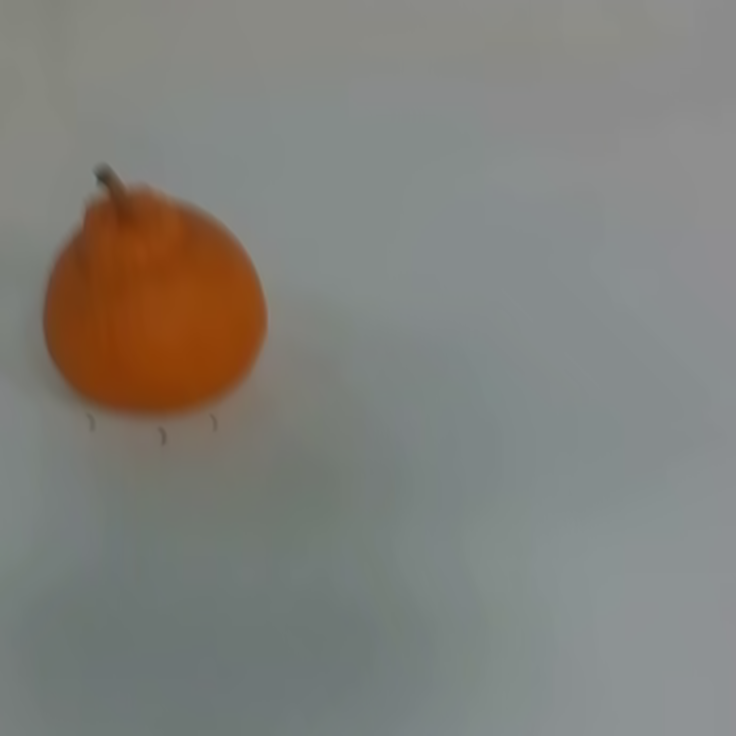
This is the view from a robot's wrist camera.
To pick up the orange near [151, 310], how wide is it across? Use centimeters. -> 8.1 centimetres
